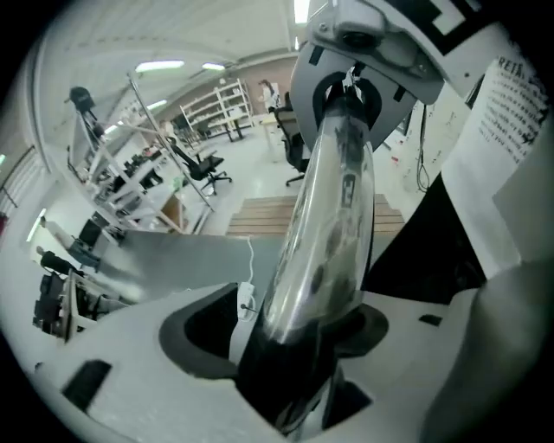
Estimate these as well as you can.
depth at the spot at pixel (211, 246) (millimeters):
1107
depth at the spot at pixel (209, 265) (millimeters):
993
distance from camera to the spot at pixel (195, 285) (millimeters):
897
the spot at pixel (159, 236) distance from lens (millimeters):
1360
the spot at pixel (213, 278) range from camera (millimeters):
917
